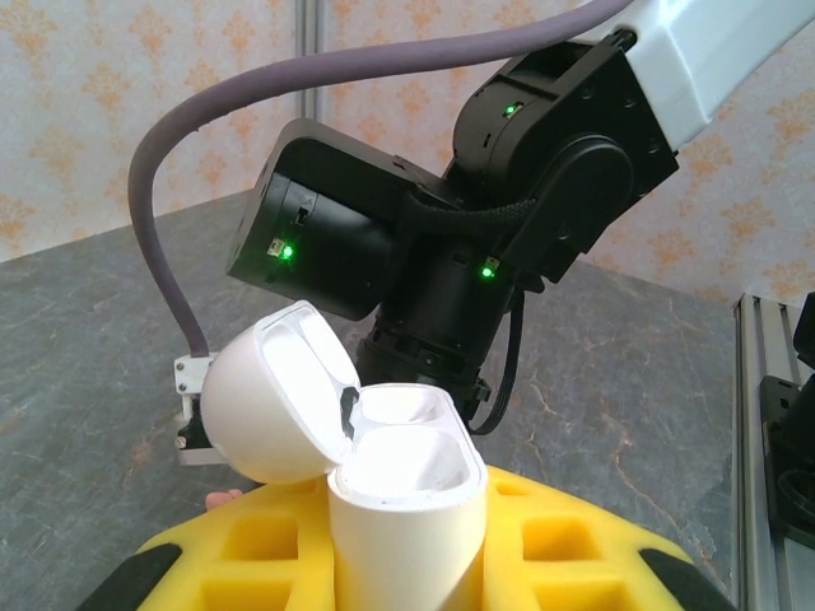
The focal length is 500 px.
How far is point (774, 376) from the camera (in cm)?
49.6
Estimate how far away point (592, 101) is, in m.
0.174
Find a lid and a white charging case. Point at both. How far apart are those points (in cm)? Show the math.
Lid: at (274, 396), depth ≈ 5.6 cm
White charging case: at (408, 498), depth ≈ 5.9 cm
Difference in the image plane ≈ 1.9 cm
Depth difference = 5.9 - 5.6 = 0.3 cm
Distance = √(difference in the image plane² + depth difference²) = √(1.9² + 0.3²) = 1.9 cm
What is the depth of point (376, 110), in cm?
83.0
